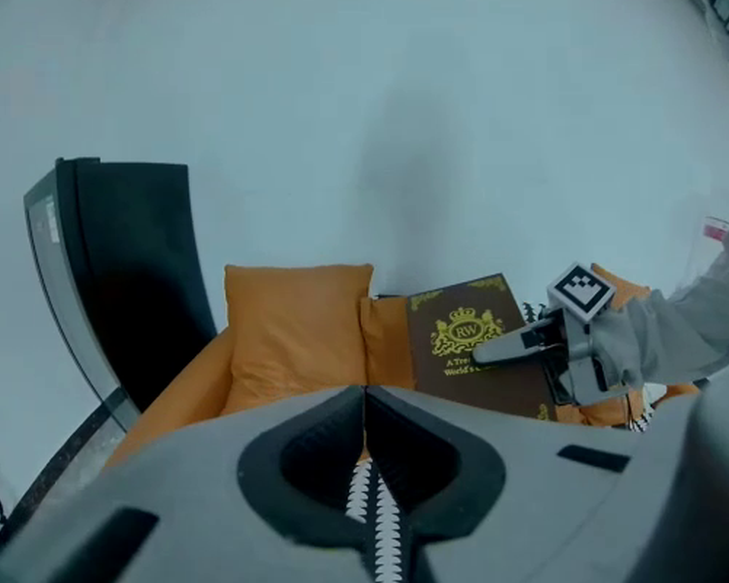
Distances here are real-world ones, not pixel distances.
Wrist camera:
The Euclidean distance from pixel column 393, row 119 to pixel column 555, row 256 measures 580 millimeters.
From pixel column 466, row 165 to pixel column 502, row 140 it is 118 millimeters.
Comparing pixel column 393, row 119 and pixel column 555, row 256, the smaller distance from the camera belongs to pixel column 393, row 119.
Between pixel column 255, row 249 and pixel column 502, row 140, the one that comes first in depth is pixel column 502, row 140.
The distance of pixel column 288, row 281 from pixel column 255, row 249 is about 180 millimeters.
